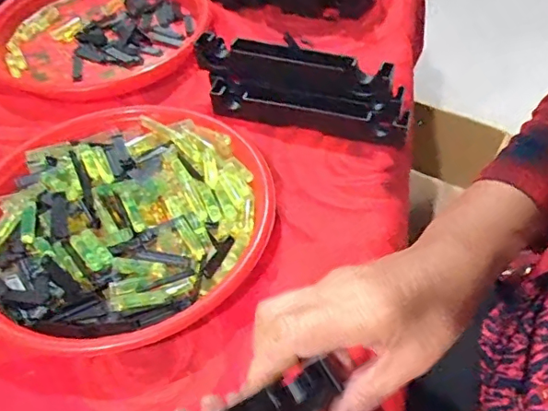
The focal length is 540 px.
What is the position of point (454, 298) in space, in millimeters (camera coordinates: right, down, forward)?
(101, 52, 293)

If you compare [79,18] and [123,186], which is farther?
[79,18]

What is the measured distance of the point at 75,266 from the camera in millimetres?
422

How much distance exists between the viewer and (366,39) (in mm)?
649

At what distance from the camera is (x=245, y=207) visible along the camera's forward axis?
0.45 metres

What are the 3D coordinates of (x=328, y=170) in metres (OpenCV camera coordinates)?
(0.050, -0.032, 0.490)

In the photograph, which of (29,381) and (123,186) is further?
(123,186)

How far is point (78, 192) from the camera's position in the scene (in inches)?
18.61

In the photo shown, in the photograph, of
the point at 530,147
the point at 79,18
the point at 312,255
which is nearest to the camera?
the point at 530,147

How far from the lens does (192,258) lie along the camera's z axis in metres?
0.43

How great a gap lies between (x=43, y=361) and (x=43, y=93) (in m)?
0.32

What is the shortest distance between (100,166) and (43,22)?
0.30 metres

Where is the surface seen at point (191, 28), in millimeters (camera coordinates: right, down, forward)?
(-99, -213, 671)

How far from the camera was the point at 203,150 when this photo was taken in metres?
0.49

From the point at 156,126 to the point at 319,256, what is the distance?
0.665 ft

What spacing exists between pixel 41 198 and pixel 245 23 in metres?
0.35

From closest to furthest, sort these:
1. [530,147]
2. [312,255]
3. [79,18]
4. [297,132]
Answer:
[530,147] < [312,255] < [297,132] < [79,18]

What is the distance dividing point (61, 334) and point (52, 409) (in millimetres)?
51

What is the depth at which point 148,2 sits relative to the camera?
2.279ft

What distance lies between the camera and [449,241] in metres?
0.32

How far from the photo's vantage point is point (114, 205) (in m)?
0.46

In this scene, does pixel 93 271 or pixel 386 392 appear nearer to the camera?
pixel 386 392

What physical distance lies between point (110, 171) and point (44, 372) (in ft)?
0.60
